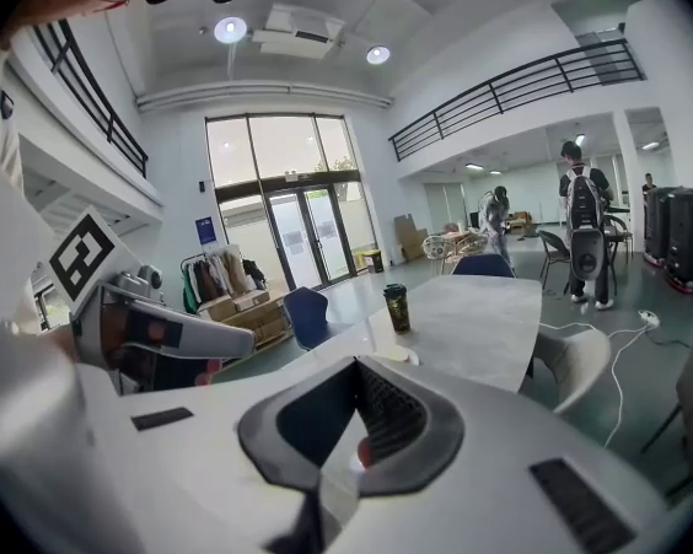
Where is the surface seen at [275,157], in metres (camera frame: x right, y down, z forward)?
(-1.522, -2.507, 3.396)

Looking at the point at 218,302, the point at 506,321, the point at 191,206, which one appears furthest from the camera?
the point at 191,206

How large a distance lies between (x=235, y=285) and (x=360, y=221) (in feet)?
10.152

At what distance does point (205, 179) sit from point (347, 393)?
407.7 centimetres

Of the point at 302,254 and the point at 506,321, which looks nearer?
the point at 506,321

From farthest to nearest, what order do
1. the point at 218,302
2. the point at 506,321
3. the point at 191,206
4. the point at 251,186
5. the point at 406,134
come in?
the point at 406,134 → the point at 251,186 → the point at 191,206 → the point at 218,302 → the point at 506,321

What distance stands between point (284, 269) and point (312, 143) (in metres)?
2.976

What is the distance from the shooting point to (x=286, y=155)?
11.450 ft

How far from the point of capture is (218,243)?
2.943 meters

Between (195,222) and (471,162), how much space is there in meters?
6.208

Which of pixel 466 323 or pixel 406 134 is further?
pixel 406 134

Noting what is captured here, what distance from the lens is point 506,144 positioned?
248.1 cm

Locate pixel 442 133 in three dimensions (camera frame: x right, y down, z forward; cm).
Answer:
(214.3, -321.3, 319.6)

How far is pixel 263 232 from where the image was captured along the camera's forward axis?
353.9 centimetres

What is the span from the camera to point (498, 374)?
0.363m

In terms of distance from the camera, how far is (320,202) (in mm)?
3979

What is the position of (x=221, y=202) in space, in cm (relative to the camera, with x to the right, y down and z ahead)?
(-240.7, -140.9, 305.3)

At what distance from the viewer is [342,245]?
4274mm

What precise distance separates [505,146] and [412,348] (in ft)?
15.388

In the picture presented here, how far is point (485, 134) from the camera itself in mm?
2498

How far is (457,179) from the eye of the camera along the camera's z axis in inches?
192.57

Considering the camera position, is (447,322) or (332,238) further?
(332,238)

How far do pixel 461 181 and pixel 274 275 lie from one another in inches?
241.05
